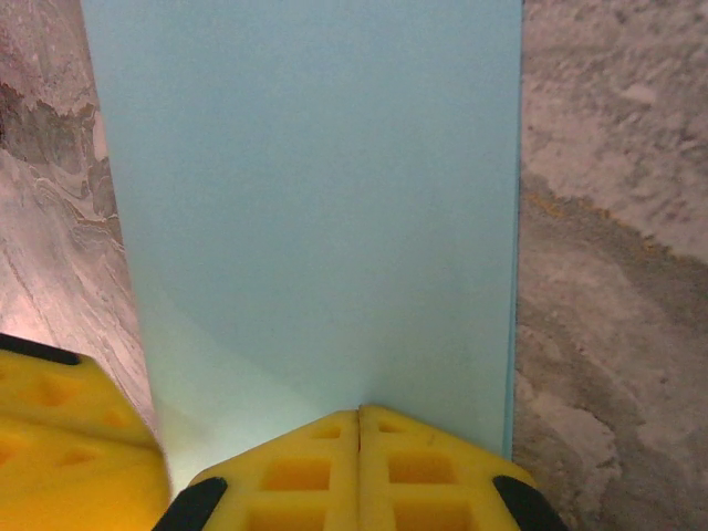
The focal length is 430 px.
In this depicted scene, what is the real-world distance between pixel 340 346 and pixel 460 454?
0.112ft

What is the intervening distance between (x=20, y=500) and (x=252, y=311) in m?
0.058

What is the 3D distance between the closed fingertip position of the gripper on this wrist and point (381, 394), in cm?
1.1

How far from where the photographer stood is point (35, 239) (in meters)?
0.241

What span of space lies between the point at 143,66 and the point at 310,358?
95mm

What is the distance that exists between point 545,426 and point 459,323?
2.1 centimetres

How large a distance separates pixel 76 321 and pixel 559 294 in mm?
240

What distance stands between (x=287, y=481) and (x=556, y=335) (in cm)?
4.9

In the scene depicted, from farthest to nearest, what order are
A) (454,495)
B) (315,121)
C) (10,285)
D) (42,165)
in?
(10,285)
(42,165)
(315,121)
(454,495)

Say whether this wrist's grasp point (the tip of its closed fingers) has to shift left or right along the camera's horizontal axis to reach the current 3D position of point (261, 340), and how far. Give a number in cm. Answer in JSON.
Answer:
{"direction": "left", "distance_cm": 2.5}

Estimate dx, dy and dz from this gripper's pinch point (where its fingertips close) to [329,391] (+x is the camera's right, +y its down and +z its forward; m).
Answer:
(-0.007, -0.007, 0.006)

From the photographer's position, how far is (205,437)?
0.489 ft

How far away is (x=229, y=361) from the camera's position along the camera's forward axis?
0.413 feet

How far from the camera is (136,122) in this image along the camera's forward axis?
13.1 cm

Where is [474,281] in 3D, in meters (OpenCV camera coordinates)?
(0.019, 0.003, 0.070)

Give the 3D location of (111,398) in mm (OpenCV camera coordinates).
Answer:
(-53, 29, 92)

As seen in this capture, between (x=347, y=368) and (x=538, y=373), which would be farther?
(x=347, y=368)

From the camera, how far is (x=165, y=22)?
110mm

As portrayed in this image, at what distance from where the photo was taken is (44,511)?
6.7cm

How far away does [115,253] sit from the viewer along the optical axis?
0.168m

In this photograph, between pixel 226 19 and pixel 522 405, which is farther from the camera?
pixel 226 19

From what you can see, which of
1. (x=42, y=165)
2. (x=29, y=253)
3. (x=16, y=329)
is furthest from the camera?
(x=16, y=329)

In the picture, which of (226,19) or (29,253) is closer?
(226,19)

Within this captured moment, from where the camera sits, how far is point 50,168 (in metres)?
0.197

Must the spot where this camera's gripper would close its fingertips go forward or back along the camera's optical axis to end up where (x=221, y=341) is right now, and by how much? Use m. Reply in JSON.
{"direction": "forward", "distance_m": 0.033}

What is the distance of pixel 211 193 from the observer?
113 millimetres

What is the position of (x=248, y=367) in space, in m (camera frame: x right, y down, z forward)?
(-0.030, 0.028, 0.120)
